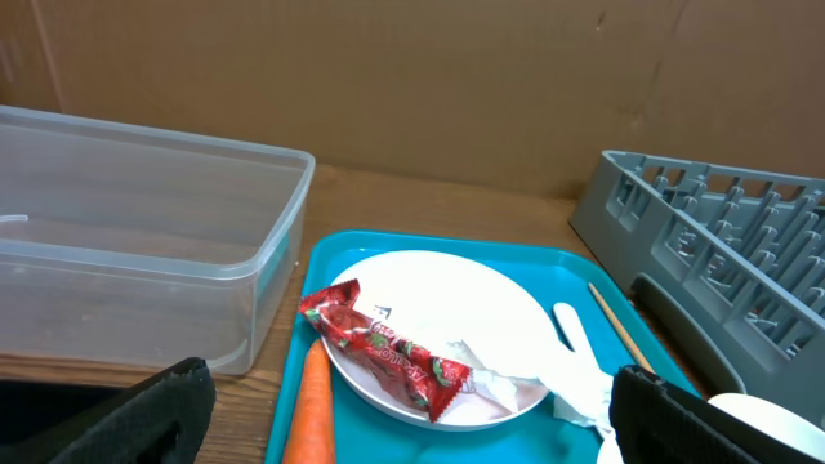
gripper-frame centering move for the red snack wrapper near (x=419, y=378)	Right by 0.4 cm, down by 11.3 cm.
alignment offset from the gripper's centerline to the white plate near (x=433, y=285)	Right by 1.8 cm, down by 13.6 cm.
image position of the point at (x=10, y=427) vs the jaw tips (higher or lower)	Lower.
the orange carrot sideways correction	Left by 5.4 cm.
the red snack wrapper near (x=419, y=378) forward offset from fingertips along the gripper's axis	11.4 cm.
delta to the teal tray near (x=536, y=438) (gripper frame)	Right by 8.1 cm, down by 16.9 cm, forward by 11.6 cm.
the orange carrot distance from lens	21.9 cm.
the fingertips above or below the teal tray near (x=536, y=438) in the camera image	Above.
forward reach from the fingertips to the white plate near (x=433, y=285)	24.7 cm.
